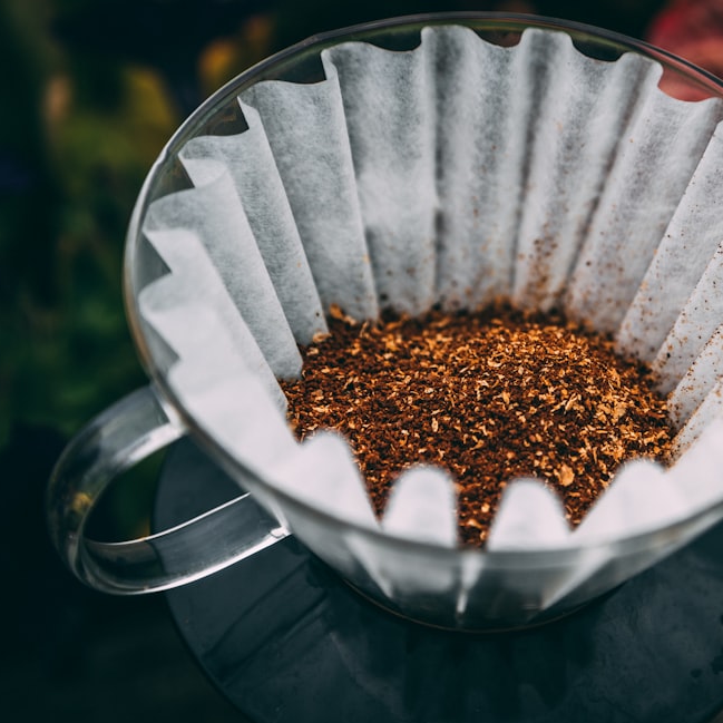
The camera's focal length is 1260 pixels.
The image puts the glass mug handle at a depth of 19.7 centimeters.
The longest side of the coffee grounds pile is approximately 6.3 centimeters.
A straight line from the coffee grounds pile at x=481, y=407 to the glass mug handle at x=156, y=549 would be 5.5 centimeters long.
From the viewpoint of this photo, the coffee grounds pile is 20.0 centimeters away.
